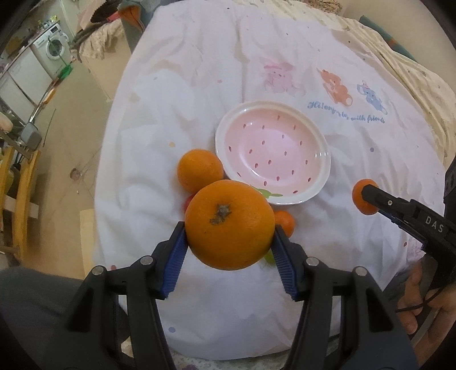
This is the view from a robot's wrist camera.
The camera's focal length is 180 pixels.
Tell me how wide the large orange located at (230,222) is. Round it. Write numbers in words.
two inches
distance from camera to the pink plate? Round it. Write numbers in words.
twelve inches
